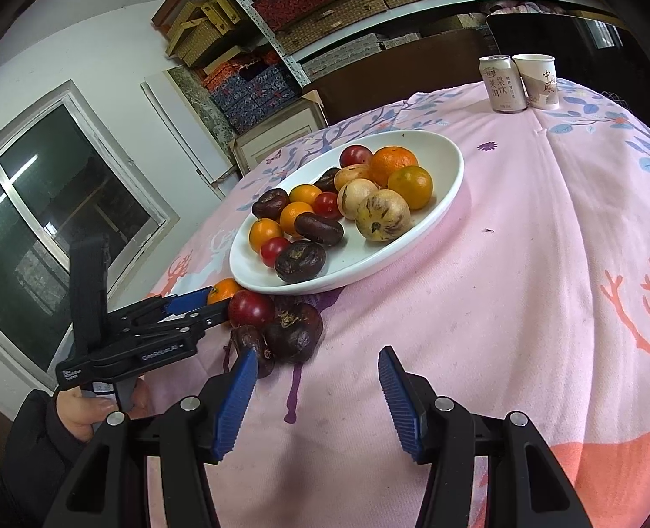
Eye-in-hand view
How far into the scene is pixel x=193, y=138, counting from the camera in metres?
1.327 metres
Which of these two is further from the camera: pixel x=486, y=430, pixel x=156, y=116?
Pixel x=156, y=116
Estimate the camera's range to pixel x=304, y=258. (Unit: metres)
0.210 metres
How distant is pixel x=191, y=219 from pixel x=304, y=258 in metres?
1.375 metres
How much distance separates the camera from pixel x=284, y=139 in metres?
1.303 metres
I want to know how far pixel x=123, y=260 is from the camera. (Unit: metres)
1.098 metres
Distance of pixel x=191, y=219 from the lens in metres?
1.351 metres
